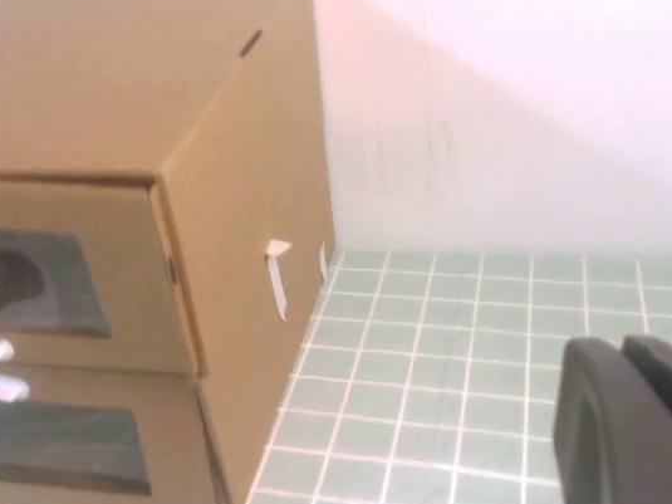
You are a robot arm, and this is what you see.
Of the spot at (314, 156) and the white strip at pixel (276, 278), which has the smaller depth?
the white strip at pixel (276, 278)
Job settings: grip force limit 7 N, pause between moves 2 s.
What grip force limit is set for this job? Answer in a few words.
7 N
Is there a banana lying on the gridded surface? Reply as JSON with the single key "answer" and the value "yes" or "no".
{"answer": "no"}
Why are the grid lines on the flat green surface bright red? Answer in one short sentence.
The grid lines are white, not red.
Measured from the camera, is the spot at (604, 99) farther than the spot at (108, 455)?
yes
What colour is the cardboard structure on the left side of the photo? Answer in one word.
Brown
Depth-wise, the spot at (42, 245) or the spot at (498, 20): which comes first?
the spot at (42, 245)
